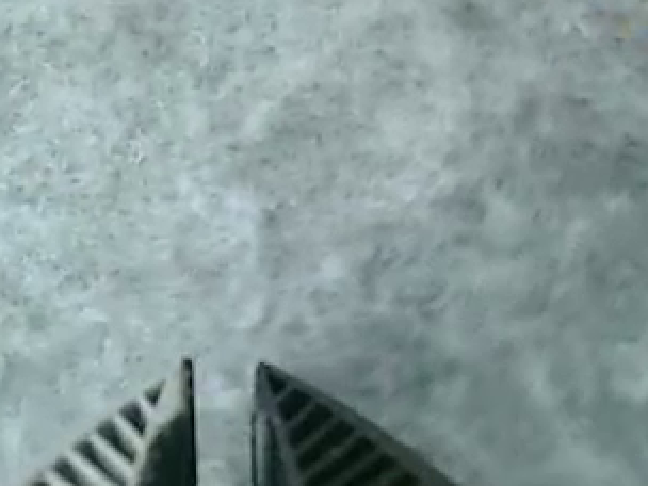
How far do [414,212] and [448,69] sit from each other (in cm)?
2.8

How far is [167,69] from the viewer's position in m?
0.18

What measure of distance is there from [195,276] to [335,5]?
0.06m

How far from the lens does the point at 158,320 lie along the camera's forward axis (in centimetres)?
16.6

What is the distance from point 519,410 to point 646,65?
0.213 ft

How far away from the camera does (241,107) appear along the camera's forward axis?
0.582 feet

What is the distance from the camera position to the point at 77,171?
177mm

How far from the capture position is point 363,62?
0.18 meters

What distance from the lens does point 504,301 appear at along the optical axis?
160mm

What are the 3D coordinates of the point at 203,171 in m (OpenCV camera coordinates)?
(-0.022, -0.013, 0.174)

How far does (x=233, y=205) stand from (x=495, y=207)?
1.81 inches

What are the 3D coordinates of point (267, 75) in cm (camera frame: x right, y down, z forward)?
(-1.1, -3.1, 17.9)

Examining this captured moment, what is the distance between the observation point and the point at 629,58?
17.1 centimetres

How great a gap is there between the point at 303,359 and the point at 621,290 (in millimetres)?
53

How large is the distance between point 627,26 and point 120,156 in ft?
0.31

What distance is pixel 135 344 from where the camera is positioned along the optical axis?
165 mm

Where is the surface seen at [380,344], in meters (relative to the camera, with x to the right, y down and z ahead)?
(0.009, 0.017, 0.160)

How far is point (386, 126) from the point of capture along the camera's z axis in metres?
0.17
